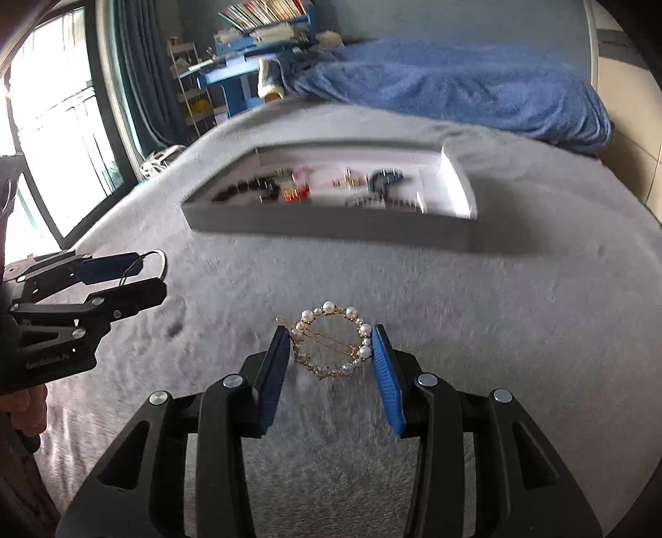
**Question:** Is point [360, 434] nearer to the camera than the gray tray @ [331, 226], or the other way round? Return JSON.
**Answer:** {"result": "point [360, 434]"}

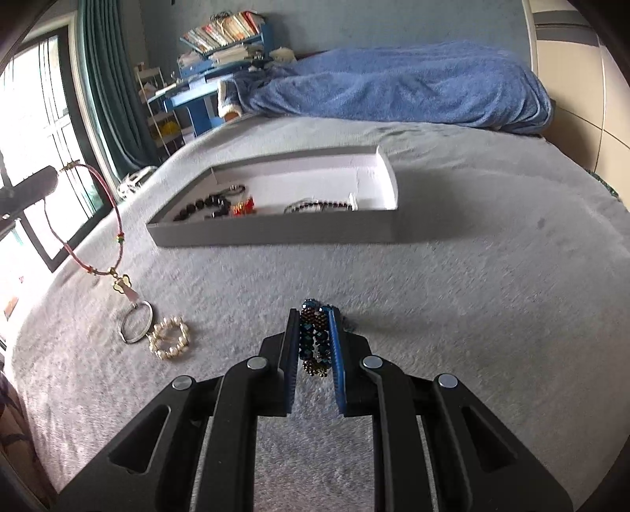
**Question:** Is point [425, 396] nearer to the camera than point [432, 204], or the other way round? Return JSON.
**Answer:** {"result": "point [425, 396]"}

